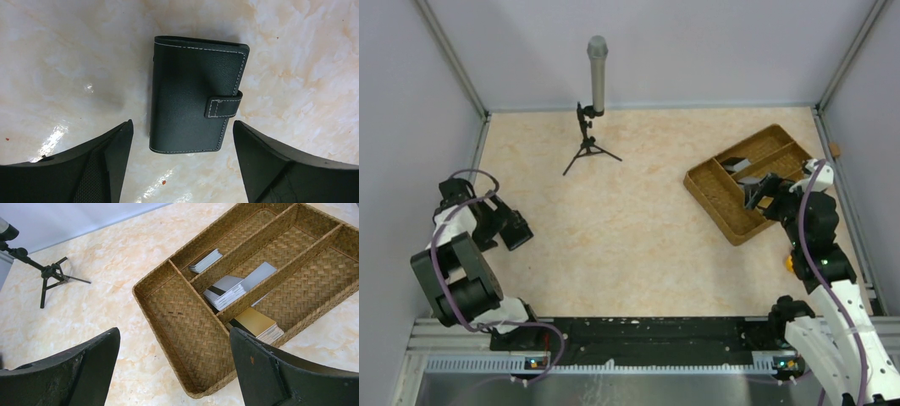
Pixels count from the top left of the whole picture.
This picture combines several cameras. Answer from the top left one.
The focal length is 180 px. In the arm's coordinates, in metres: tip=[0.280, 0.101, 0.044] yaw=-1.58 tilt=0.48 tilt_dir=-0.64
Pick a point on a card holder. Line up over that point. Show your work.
Card holder: pixel (194, 95)
Spot straight below the gripper: (179, 119)
Gap right in the picture ~ 0.013 m
Gap up in the picture ~ 0.022 m
Picture right, in the arm's axes = (cos(yaw), sin(yaw)) = (cos(-1.58), sin(-1.58)) = (-0.009, -1.000)
Picture up, in the arm's axes = (-sin(yaw), cos(yaw)) = (1.000, -0.009)
Move = gap right * picture right + gap up * picture up = 0.013 * (-0.009, -1.000) + 0.022 * (1.000, -0.009) = (0.022, -0.013) m
Target = tip + move = (0.280, 0.101) + (0.022, -0.013) = (0.302, 0.088) m
Distance to move = sqrt(0.022**2 + (-0.013)**2) = 0.026 m
Lined up to begin with (within 0.02 m)? 0.026 >= 0.02, so no
